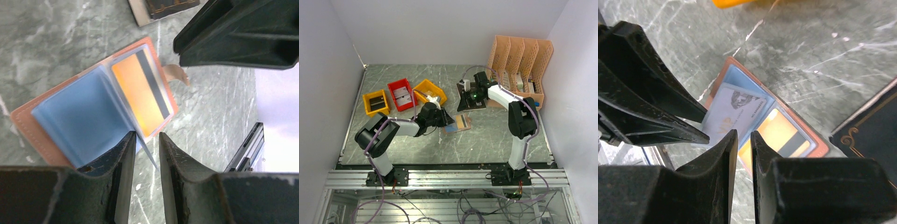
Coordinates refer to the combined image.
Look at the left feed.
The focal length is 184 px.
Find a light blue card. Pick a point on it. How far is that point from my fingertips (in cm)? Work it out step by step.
Where the fingertips would meet: at (150, 136), depth ≈ 14.9 cm
Light blue card: at (79, 117), depth ≈ 15.0 cm
Ahead = object depth - fingertip depth = 15.0 - 14.9 = 0.1 cm
Right of the fingertips ≈ -5.9 cm
Down from the fingertips ≈ -1.5 cm
Total distance = √(ahead² + right² + down²) = √(0.1² + (-5.9)² + (-1.5)²) = 6.1 cm
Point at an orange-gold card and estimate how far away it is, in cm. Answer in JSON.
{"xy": [140, 93], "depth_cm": 19.8}
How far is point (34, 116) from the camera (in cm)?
12.9
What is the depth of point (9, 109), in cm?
12.3
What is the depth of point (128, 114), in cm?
18.6
